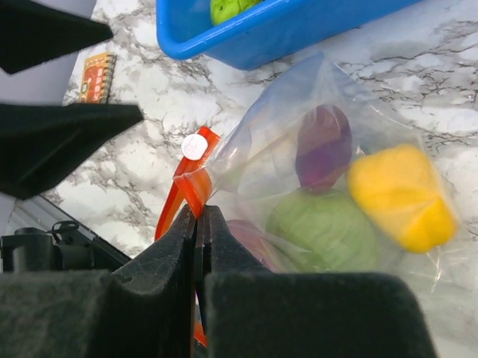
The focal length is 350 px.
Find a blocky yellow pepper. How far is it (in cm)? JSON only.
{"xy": [394, 182], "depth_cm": 27.9}
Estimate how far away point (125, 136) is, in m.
0.575
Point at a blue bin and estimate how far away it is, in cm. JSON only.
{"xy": [298, 29], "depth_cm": 36.1}
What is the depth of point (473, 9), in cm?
32.4
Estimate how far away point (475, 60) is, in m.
0.316
